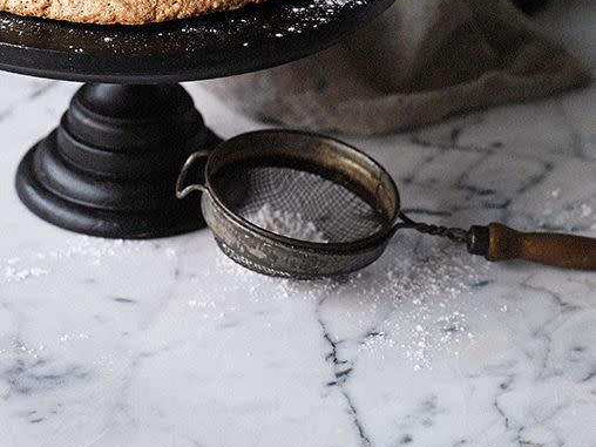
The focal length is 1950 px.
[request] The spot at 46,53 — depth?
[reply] 842 mm
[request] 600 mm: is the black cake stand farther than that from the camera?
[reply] yes
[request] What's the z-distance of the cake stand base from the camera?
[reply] 965 mm
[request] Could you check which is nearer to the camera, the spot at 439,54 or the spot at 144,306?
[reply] the spot at 144,306
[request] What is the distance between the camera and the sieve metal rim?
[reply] 965 mm
